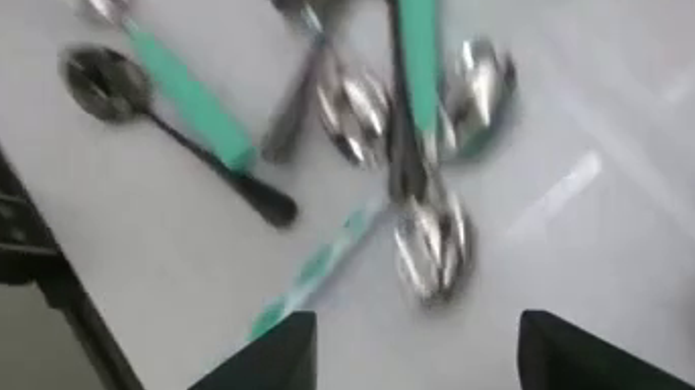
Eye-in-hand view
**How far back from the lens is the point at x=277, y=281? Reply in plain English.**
33.4 centimetres.

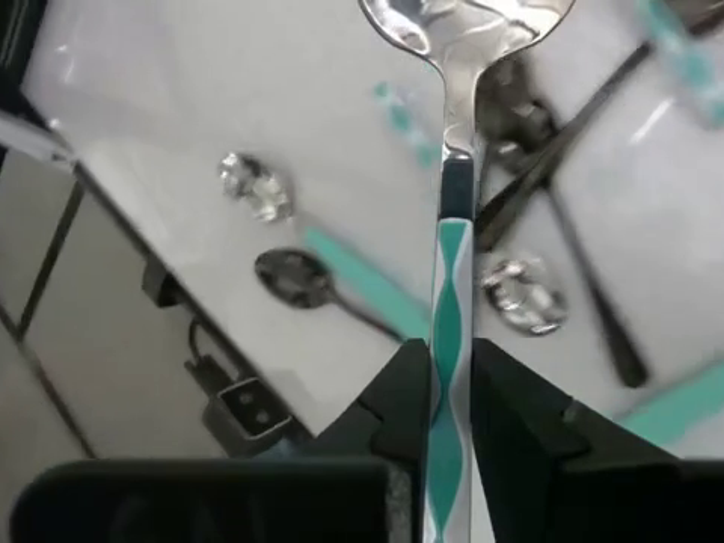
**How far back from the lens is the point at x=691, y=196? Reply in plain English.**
22.2 centimetres.

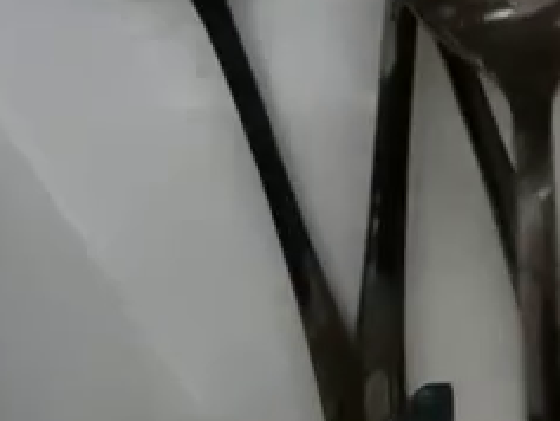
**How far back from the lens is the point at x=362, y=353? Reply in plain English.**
14.4 centimetres.

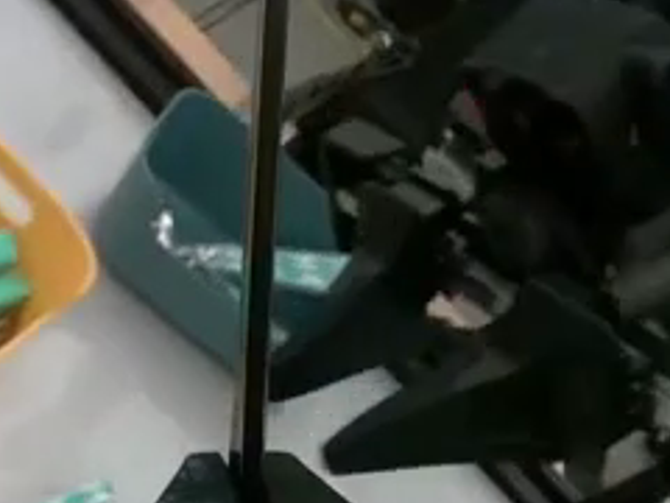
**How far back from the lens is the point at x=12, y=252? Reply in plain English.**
45.3 centimetres.

